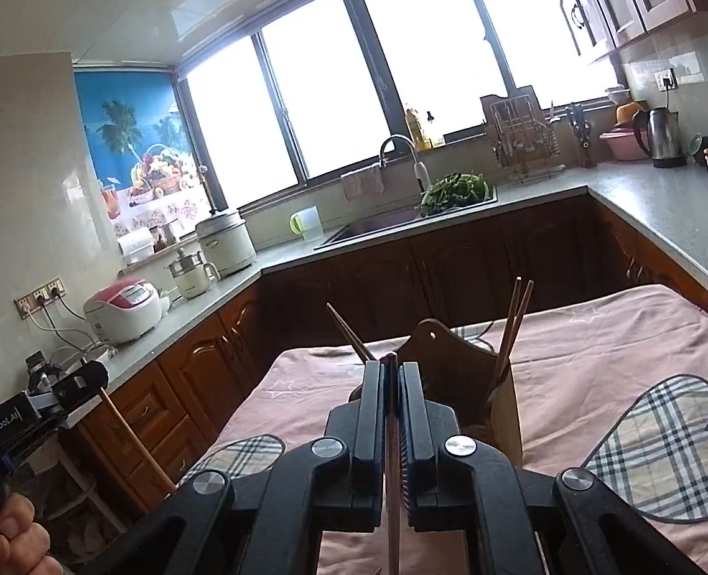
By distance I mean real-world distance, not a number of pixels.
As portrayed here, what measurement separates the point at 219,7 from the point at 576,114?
203.7 cm

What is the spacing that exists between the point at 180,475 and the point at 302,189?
5.460ft

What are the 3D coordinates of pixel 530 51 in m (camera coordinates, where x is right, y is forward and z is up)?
(0.920, 1.607, 1.260)

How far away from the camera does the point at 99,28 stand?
1.290 metres

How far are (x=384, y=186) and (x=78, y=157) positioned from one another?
1.599 metres

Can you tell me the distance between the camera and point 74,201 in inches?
55.53

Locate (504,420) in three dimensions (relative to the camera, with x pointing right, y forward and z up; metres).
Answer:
(0.129, 0.302, -0.118)

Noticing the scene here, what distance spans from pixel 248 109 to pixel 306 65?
489 mm

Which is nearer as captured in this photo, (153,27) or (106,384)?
(106,384)

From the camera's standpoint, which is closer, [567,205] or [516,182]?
[567,205]

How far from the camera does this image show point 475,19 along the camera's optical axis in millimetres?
1636

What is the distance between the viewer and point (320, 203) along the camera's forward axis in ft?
7.005

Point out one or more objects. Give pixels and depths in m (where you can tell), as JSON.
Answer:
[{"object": "wooden utensil holder", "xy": [456, 375], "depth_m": 0.353}, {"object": "thin grey chopstick", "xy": [392, 500]}, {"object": "sink", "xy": [379, 226]}, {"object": "kettle", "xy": [659, 139], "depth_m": 0.984}]

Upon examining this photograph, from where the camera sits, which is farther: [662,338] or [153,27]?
[153,27]

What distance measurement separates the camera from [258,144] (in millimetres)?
2332

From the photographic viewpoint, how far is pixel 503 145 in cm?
151.6

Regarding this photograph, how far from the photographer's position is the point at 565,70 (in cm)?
155.8

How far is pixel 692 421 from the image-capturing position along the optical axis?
0.266m
